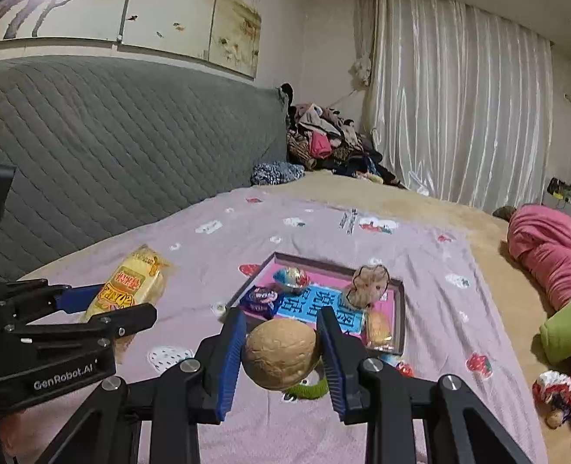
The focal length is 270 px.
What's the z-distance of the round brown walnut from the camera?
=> 9.6 centimetres
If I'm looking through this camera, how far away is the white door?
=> Not in this picture
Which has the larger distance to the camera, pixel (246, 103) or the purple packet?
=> Pixel (246, 103)
